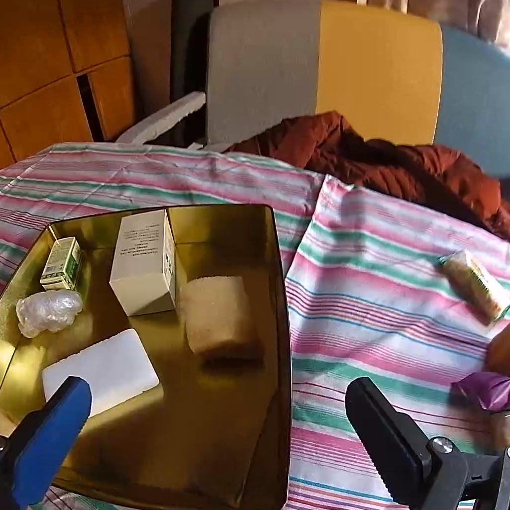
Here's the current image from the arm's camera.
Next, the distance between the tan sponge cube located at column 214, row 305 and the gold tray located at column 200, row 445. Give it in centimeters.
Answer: around 11.1 centimeters
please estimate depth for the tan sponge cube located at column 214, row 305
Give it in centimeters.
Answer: around 24.7 centimeters
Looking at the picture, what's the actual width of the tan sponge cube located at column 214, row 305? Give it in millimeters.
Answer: around 53 millimeters
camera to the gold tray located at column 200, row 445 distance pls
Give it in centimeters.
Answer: around 21.1 centimeters
